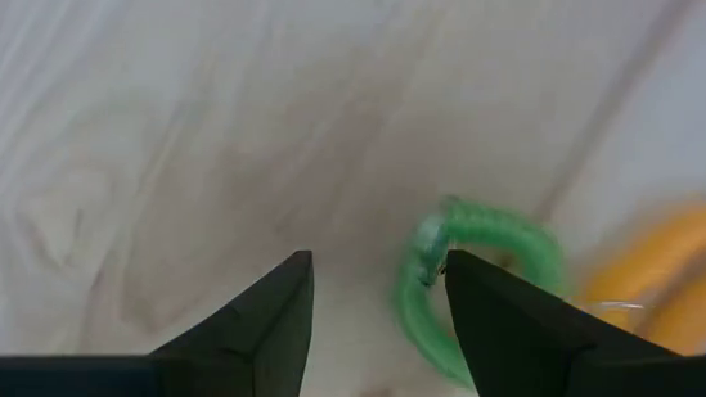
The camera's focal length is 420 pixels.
The range from the camera to pixel (x=353, y=366) is 13.1 cm.
A string stretched from pixel (x=25, y=341) to pixel (x=377, y=377) would measure 10.8 cm.
In camera coordinates, pixel (x=615, y=135) has a depth of 11.8 cm.
In camera coordinates, pixel (x=219, y=141) has a depth of 11.2 cm.
Measured from the camera, pixel (x=25, y=341) is 12.2 cm away.
The real-world distance between pixel (x=349, y=32) and pixel (x=359, y=174) is approximately 3.8 cm.
The distance separating pixel (x=219, y=141) and pixel (x=615, y=135) is roughly 11.0 cm.
